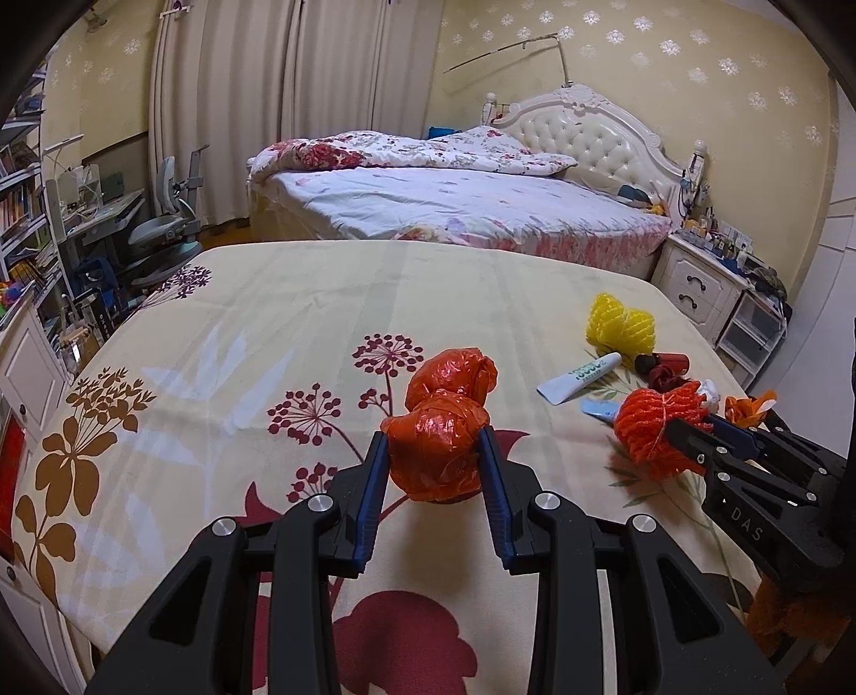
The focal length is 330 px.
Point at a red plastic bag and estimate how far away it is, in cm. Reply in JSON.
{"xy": [465, 372], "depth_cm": 15.2}
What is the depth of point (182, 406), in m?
0.197
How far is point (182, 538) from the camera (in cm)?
12.5
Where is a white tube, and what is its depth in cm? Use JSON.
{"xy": [568, 384], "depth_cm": 25.1}
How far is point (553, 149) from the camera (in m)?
1.953
